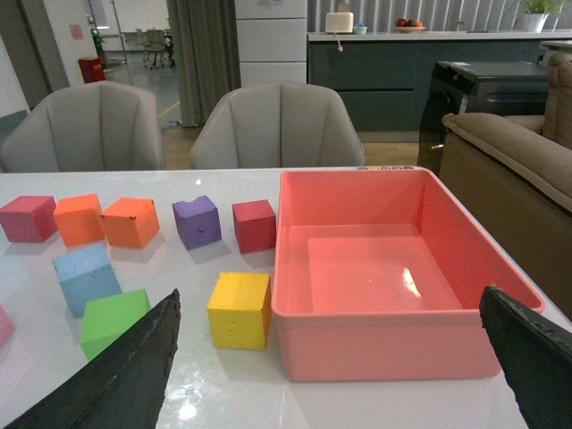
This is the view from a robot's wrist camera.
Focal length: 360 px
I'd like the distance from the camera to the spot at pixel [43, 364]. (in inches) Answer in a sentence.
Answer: It's roughly 15.7 inches from the lens.
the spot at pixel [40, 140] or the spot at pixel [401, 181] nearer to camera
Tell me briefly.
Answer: the spot at pixel [401, 181]
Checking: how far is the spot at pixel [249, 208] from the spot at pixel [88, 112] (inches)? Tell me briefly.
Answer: About 30.9 inches.
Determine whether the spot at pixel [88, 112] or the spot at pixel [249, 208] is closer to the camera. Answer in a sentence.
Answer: The nearer one is the spot at pixel [249, 208].
